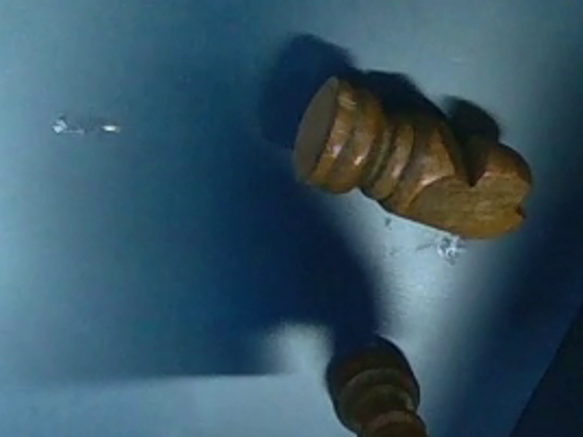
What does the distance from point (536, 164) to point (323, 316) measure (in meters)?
0.046

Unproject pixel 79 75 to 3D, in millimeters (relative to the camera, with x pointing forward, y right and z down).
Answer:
(146, -30, -20)

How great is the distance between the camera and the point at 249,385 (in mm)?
169

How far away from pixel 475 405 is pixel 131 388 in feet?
0.210

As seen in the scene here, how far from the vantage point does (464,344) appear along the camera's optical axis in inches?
6.74

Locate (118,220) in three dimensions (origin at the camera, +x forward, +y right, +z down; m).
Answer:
(0.155, -0.026, 0.001)

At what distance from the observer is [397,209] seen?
14.6 centimetres

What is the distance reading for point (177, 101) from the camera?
0.490 ft

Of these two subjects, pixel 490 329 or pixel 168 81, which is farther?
pixel 490 329

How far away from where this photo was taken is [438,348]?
0.560 ft

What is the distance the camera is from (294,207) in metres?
0.158

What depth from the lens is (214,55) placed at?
0.483 feet

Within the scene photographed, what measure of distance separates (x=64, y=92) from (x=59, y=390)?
0.051 meters

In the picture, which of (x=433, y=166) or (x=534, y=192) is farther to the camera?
(x=534, y=192)

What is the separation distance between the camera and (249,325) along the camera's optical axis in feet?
0.539

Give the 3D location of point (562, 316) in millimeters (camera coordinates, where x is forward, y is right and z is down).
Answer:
(172, 51, 18)

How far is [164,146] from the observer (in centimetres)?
15.2

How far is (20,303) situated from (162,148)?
1.35 inches

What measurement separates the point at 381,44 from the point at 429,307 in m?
0.048

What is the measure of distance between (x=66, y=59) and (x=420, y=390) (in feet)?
0.256
